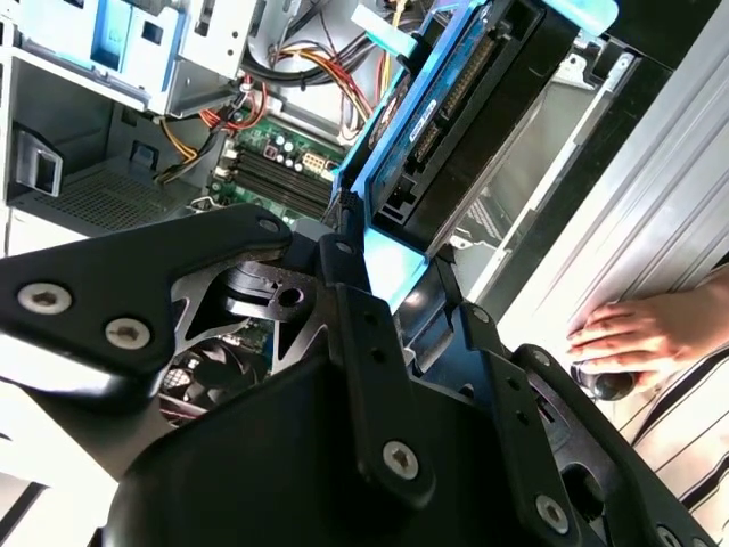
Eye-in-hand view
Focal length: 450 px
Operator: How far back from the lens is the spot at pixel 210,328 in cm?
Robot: I'd say 10 cm.
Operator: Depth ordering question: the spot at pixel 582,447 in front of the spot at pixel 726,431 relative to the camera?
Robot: Yes
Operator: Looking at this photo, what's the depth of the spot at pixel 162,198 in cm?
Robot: Estimated at 41 cm.
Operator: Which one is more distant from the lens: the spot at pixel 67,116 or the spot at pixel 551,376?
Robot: That would be the spot at pixel 67,116.
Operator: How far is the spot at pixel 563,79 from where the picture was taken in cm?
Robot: Looks like 30 cm.
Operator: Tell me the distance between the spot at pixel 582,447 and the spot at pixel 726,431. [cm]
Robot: approx 63 cm
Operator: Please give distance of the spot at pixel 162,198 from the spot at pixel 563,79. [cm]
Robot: About 34 cm apart.
